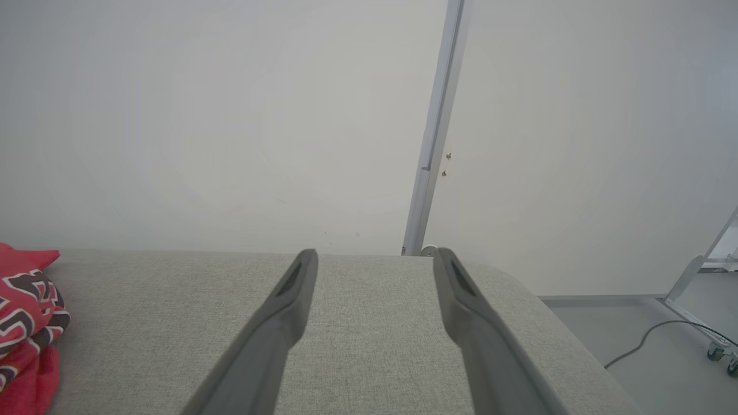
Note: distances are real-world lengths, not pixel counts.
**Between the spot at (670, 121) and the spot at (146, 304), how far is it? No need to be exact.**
approx. 1112 mm

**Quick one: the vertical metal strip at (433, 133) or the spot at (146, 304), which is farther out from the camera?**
the vertical metal strip at (433, 133)

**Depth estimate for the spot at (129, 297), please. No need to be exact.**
approx. 286 mm

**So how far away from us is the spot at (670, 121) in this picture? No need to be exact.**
approx. 687 mm

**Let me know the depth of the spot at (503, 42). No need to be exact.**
approx. 542 mm

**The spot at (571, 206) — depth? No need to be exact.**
approx. 748 mm

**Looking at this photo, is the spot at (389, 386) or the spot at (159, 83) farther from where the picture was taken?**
the spot at (159, 83)

